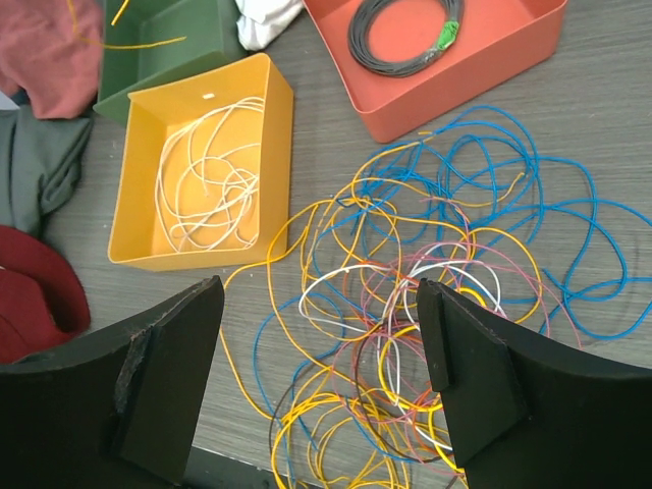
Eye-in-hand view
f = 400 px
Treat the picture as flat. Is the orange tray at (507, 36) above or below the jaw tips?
above
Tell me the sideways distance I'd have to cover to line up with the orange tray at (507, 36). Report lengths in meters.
0.140 to the right
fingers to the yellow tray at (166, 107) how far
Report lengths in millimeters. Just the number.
408
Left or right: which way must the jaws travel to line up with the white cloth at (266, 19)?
left
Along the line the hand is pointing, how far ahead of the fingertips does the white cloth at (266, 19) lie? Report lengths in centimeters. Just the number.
40.1
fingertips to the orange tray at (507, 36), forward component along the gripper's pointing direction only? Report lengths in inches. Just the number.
9.3
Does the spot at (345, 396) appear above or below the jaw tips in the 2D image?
below
